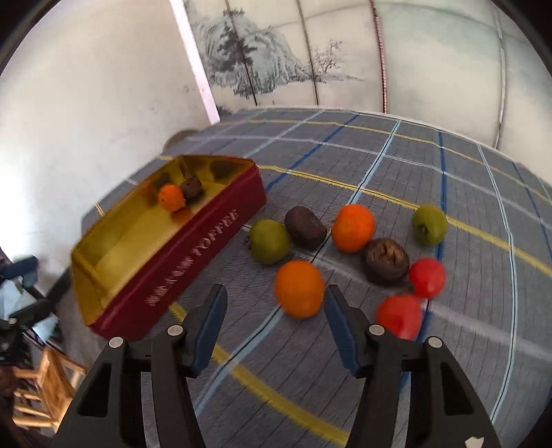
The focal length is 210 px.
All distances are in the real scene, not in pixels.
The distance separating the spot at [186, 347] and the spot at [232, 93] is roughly 172.9 centimetres.
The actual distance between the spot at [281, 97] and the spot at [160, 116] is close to 97.6 centimetres.
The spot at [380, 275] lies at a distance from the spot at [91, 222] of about 53.6 centimetres.
